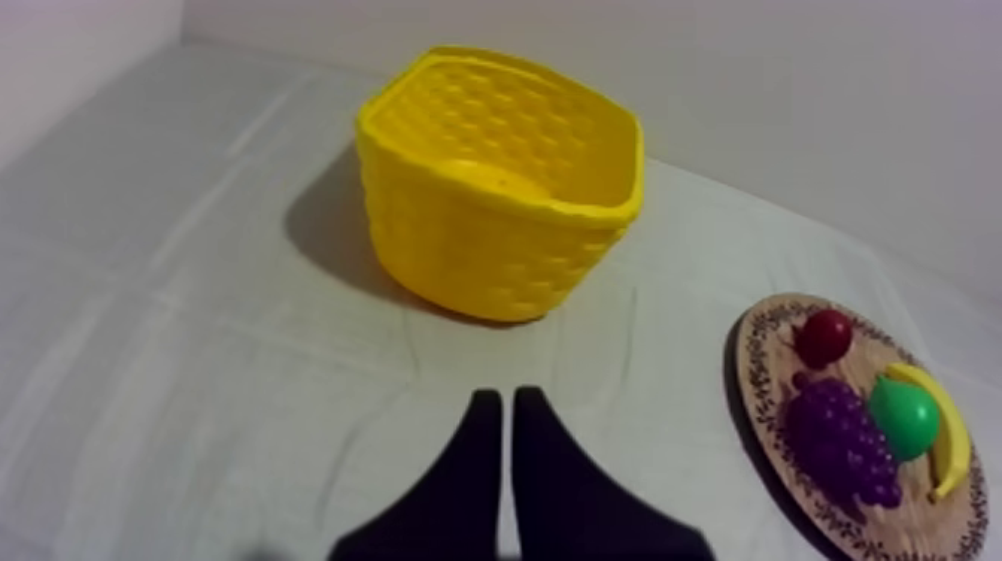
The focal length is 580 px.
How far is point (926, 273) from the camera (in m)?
0.767
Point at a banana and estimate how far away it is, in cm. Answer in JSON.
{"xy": [952, 445], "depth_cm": 39.9}
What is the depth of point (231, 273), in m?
0.370
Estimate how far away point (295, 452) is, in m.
0.287
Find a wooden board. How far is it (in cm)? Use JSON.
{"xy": [923, 530], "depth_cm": 34.9}
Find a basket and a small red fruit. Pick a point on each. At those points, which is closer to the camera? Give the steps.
Basket: pixel (503, 151), depth ≈ 54.0 cm
Small red fruit: pixel (822, 342), depth ≈ 46.0 cm
Compare the depths: 46.0 < 54.0
Closer to the camera: small red fruit
